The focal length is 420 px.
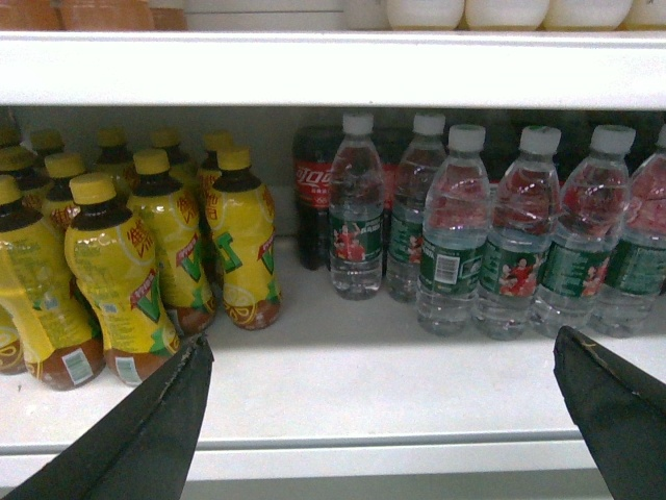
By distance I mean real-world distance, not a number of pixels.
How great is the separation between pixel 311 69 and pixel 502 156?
278 millimetres

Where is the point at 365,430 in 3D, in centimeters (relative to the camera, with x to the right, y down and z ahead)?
(1.9, 14.6, 36.0)

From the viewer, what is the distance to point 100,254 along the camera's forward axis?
0.319 meters

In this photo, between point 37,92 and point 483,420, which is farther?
point 483,420

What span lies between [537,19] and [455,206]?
162 mm

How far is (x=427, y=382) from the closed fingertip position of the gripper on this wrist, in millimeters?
329

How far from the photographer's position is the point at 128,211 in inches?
13.44

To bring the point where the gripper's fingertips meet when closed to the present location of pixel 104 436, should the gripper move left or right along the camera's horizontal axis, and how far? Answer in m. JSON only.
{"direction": "left", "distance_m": 0.048}

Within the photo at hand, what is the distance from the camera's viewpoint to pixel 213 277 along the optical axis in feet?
1.532

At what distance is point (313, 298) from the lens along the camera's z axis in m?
0.524

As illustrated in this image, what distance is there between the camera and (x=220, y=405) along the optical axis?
38.2cm

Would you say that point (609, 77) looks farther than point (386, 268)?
No

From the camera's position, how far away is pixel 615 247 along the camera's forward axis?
0.402 m

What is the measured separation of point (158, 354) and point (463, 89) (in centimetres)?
33.8

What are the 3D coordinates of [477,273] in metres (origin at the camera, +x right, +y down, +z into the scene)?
(0.136, 0.012, 0.427)

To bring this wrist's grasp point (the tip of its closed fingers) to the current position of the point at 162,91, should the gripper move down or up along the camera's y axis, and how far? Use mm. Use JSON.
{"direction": "up", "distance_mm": 103}

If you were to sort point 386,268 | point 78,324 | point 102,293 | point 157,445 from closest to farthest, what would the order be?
point 157,445 < point 102,293 < point 78,324 < point 386,268

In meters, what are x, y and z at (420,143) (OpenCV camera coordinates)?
(0.080, -0.122, 0.432)

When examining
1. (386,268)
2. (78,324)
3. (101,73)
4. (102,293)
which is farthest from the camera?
(386,268)

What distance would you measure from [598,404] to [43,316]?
0.406 m

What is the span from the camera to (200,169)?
0.444 m

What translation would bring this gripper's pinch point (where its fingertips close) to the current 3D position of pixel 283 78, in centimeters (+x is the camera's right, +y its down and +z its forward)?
(-3.7, -10.9, 9.6)

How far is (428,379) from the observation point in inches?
16.11

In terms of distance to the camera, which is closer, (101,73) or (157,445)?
(157,445)

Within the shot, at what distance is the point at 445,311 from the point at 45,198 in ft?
1.327

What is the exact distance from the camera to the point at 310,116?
548mm

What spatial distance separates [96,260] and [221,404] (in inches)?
6.54
